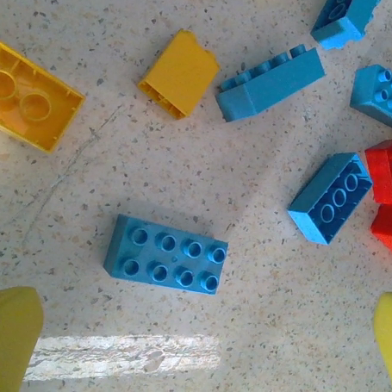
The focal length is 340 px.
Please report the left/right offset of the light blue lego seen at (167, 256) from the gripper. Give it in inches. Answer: Left by 0.8 in.
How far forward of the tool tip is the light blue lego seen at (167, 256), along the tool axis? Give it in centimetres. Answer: 7.7 cm.
